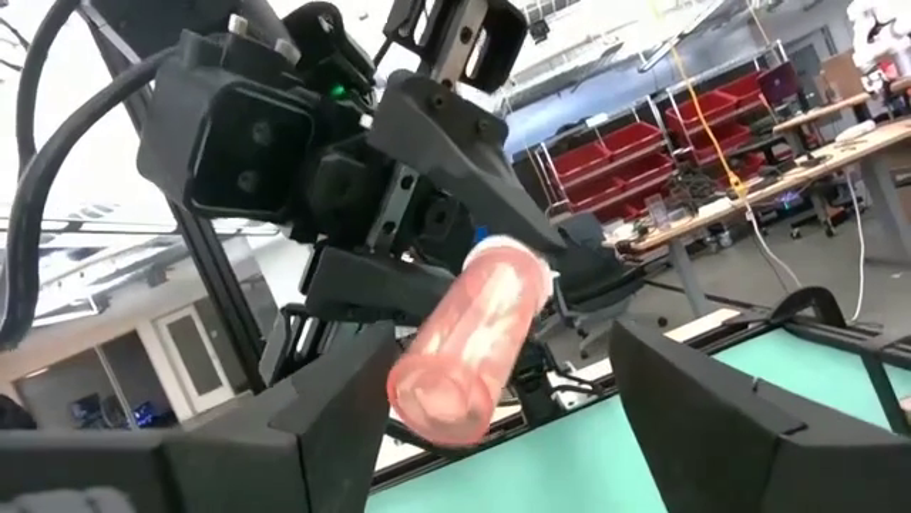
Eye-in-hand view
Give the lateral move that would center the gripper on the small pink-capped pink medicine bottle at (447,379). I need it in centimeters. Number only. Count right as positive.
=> -1.2
